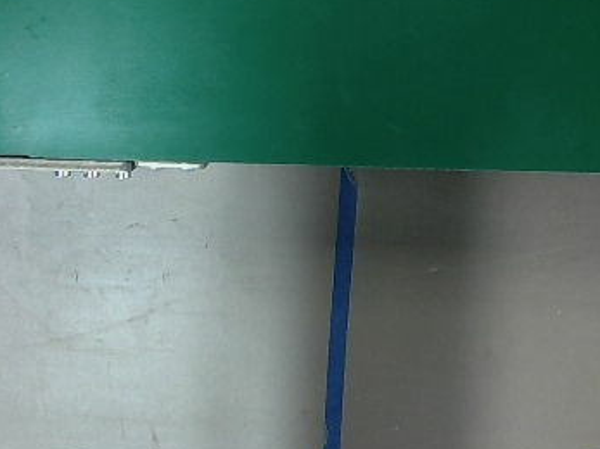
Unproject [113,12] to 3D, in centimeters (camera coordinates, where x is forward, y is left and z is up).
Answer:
(35.6, 8.5, 9.6)

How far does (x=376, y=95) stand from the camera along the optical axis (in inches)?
14.49

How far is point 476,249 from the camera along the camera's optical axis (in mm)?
457

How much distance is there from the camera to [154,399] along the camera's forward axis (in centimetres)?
47.0

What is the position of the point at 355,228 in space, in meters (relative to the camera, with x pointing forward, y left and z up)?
(0.452, -0.031, -0.002)

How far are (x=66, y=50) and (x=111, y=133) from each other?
4.3 cm

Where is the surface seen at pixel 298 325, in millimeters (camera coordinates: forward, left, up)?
(463, 1, -58)

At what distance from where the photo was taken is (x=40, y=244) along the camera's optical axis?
447 mm

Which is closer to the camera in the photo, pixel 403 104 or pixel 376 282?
pixel 403 104

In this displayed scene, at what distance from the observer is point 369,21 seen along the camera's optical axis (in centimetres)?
36.2

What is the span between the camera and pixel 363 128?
0.37 meters

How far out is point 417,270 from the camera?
45.9cm

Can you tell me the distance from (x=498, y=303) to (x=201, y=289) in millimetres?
170

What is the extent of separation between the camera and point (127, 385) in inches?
18.40

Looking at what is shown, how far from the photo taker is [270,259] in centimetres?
45.4

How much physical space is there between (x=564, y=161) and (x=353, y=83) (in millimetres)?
105

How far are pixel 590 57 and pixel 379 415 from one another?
0.766 ft

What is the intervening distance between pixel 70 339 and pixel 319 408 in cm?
14.9

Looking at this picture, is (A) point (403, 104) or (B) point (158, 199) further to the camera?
(B) point (158, 199)

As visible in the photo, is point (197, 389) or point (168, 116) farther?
point (197, 389)

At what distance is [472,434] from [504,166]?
18.4cm
